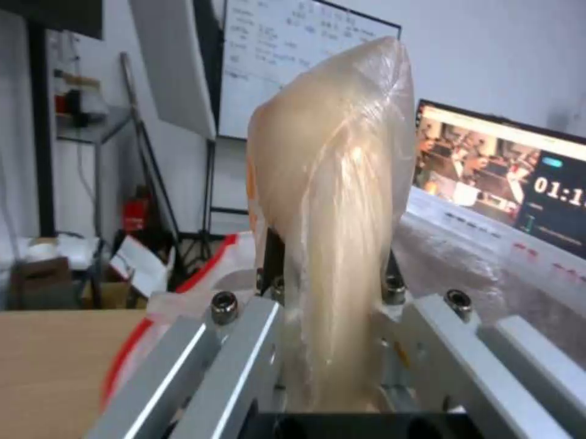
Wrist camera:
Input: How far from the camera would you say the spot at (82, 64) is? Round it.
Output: approx. 2.3 m
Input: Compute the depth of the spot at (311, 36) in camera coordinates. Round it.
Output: approx. 2.7 m
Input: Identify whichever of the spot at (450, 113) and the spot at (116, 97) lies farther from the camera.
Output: the spot at (116, 97)
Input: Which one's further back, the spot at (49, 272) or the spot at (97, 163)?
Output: the spot at (97, 163)
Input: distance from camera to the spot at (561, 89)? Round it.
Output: approx. 3.4 m
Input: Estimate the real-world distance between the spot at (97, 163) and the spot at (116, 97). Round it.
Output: approx. 1.1 m
